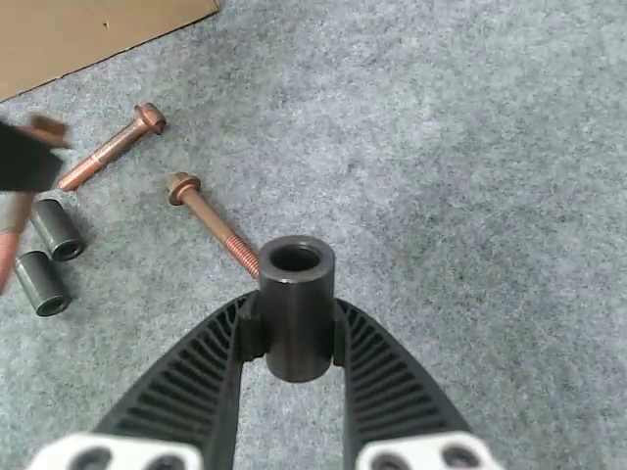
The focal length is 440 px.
### Before I do anything, I need to know how wide the dark held sleeve @ [295, 309] is. Give it in metres. Round it.
roughly 0.02 meters

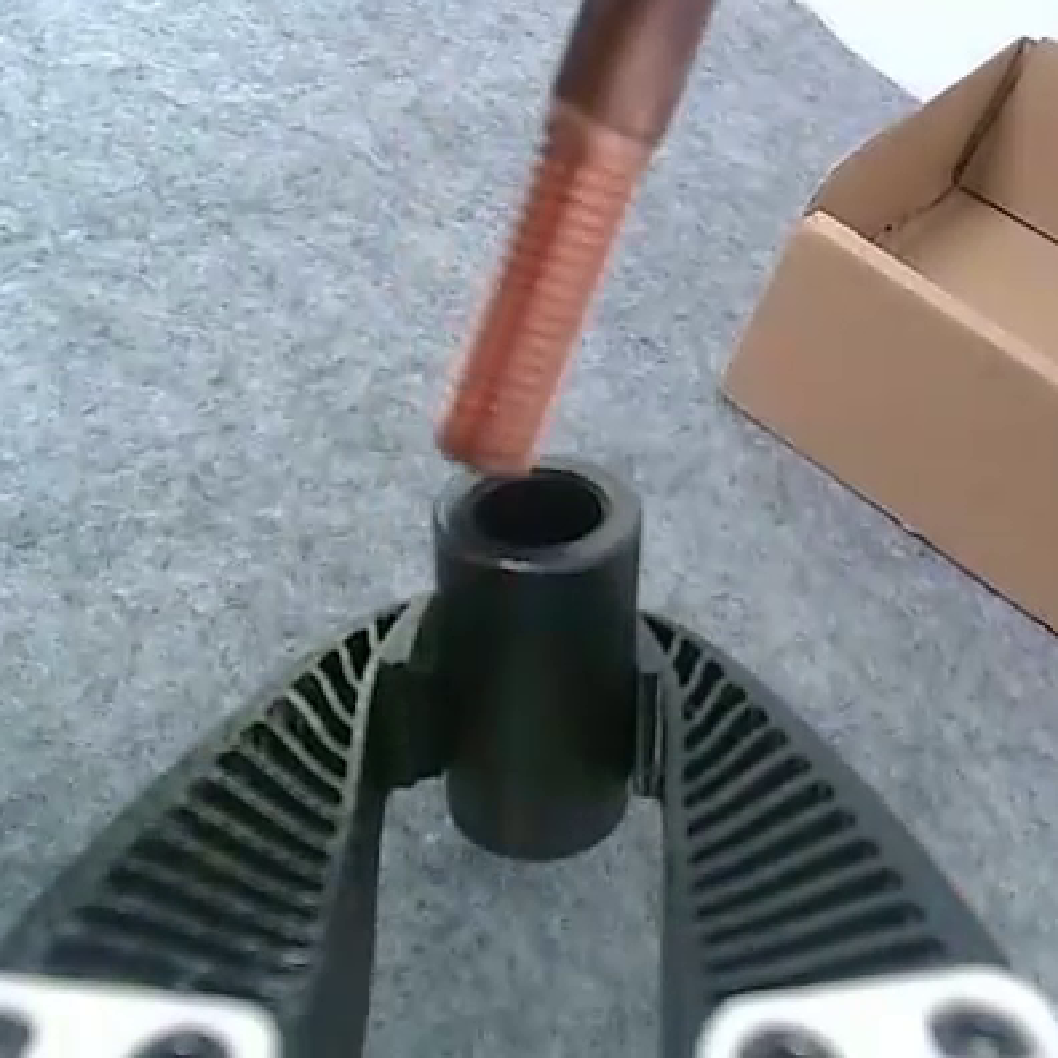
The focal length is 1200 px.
### Before I do anything, I need to know how wide the sleeve @ [533, 687] is. Give it in metres. Round it.
roughly 0.02 meters

